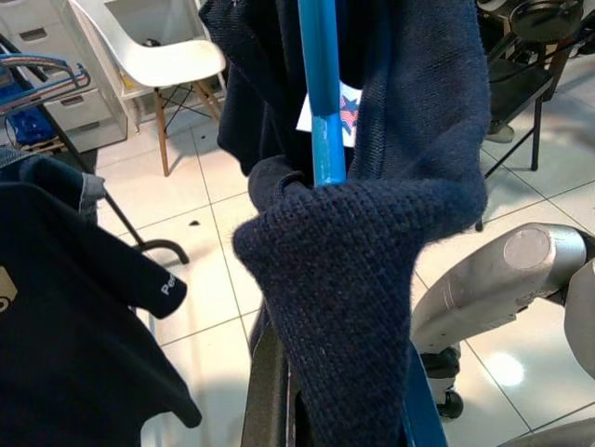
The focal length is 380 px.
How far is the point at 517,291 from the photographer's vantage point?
0.41m

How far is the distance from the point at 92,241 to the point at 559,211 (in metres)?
1.36

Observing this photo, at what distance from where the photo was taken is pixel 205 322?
1091 mm

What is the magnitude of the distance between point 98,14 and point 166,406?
135.0cm

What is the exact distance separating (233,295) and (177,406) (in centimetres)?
46.1

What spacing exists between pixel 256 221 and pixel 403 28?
103 mm

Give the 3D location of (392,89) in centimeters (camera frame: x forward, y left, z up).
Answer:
(12.7, -3.2, 4.4)

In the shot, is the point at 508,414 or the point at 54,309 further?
the point at 508,414

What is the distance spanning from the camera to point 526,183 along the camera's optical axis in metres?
1.35

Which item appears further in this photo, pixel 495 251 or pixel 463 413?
pixel 463 413

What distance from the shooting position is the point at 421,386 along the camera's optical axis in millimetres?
69

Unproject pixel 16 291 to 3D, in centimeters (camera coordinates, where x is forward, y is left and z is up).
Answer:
(47.1, 35.2, -9.1)

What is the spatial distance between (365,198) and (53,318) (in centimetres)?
57.7

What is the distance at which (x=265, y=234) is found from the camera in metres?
0.06

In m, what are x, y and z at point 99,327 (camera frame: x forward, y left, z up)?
(0.562, 0.295, -0.161)

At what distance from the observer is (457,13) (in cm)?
11.7

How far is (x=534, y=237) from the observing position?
394 millimetres

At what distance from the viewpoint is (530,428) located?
2.719 feet

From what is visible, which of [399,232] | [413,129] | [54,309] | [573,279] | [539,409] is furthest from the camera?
[539,409]

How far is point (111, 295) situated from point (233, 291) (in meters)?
0.57

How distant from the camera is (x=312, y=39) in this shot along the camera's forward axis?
0.10 meters

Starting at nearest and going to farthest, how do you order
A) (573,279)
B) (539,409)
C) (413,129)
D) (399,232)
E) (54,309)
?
(399,232) → (413,129) → (573,279) → (54,309) → (539,409)

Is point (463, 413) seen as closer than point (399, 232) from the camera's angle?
No
